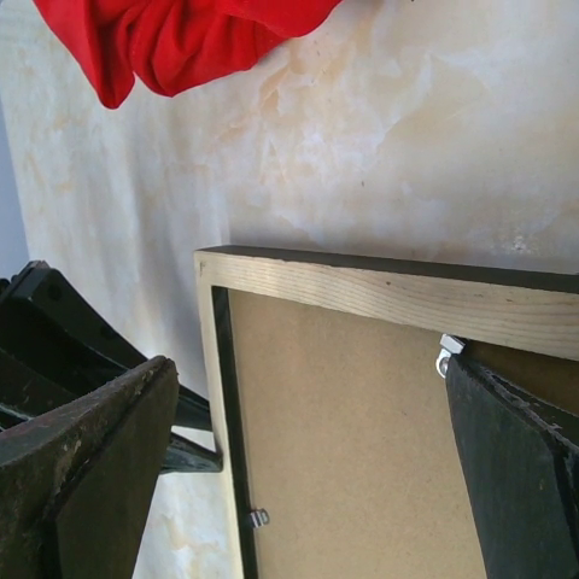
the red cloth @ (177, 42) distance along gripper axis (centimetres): 11.4
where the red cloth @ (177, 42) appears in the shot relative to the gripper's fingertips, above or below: above
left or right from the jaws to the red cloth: left
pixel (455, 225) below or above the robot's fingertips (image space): above
